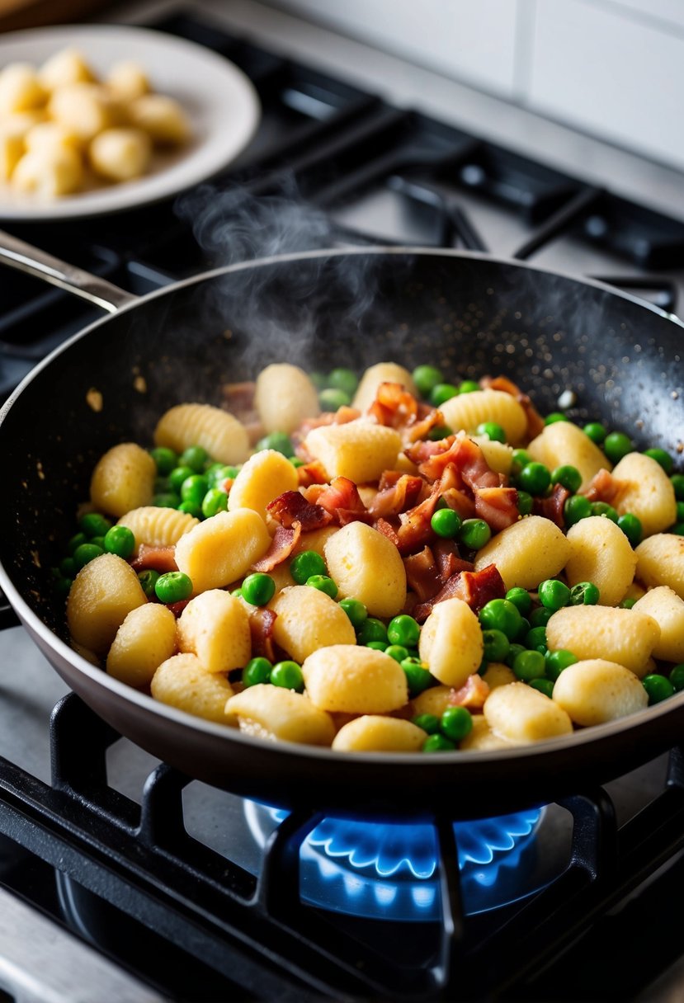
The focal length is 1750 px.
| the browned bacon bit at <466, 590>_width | 1.3 cm. |
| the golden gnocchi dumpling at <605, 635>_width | 1.6 cm. |
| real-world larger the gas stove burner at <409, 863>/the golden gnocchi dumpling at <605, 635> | The gas stove burner. |
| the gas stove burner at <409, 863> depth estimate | 50.2 cm. |
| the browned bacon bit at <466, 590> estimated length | 2.9 cm. |
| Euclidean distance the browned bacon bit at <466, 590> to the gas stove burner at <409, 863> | 8.3 cm. |
